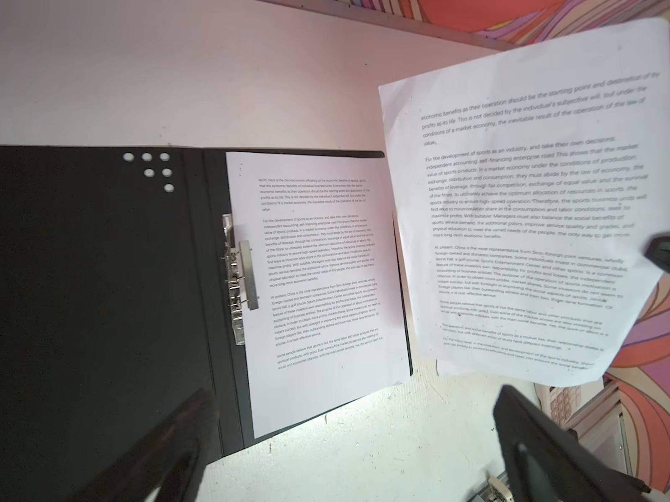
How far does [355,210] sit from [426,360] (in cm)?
23.6

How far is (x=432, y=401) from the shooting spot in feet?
1.38

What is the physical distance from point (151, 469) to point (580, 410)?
803 millimetres

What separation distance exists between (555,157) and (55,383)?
1.449ft

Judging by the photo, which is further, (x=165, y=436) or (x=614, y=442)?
(x=614, y=442)

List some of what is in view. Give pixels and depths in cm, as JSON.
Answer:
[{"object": "metal clip", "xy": [238, 278], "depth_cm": 31.2}, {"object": "files", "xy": [320, 278], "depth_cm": 35.5}]

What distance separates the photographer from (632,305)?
0.21 meters

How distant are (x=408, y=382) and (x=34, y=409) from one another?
1.289ft

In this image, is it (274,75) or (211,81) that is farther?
(274,75)

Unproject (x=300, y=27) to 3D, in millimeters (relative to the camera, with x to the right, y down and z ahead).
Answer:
(-43, -269, 362)

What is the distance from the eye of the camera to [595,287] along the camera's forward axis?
0.21 meters

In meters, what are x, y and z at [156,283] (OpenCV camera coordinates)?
(-0.175, 0.029, 0.289)

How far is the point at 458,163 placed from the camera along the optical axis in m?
0.23

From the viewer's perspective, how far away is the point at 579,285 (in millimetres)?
219

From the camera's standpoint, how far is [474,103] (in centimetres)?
21.1

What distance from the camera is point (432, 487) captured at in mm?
413

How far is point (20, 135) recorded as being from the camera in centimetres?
25.7

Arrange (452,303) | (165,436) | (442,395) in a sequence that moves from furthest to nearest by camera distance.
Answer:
(442,395) > (452,303) > (165,436)
